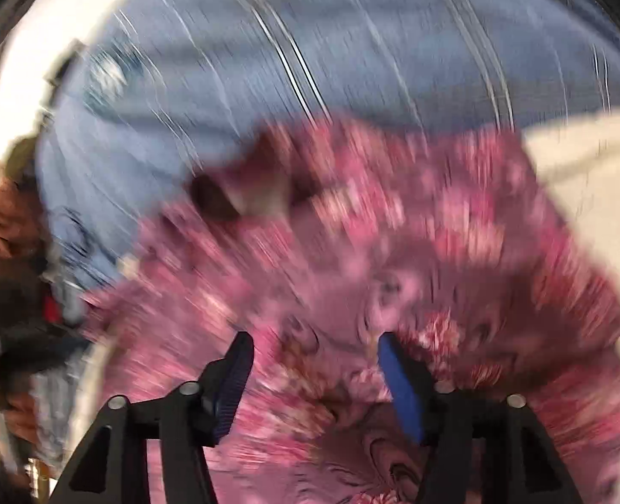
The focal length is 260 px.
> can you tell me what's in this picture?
a black two-fingered gripper is reaching over a rumpled pink and purple patterned cloth, with a blue striped cloth behind it, and the shot is pretty blurry.
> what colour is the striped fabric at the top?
it's blue with pale stripes.
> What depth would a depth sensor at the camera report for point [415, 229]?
148 millimeters.
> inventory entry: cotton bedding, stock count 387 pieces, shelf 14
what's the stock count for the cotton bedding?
387 pieces
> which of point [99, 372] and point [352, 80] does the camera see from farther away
Point [99, 372].
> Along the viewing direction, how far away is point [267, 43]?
168 millimeters.
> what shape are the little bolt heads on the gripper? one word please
round
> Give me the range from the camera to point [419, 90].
159 millimeters.
